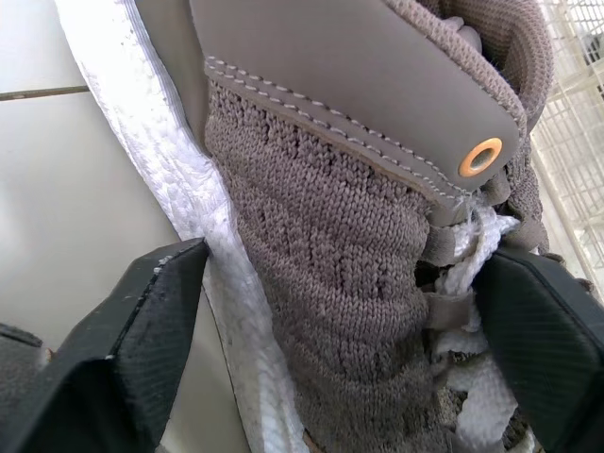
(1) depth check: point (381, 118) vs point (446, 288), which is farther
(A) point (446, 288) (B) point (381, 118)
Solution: (A)
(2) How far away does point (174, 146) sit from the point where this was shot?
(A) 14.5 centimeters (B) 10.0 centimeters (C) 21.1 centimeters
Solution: (B)
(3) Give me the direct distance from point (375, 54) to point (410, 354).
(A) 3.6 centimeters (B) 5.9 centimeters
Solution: (B)
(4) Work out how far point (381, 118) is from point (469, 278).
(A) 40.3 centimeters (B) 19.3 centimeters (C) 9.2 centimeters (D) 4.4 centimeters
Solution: (D)
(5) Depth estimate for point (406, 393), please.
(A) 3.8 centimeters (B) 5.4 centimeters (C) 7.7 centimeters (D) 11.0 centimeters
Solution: (C)
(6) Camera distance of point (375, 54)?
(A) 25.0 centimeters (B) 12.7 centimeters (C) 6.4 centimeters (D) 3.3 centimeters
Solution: (C)
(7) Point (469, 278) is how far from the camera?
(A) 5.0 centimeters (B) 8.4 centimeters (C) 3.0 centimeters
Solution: (B)
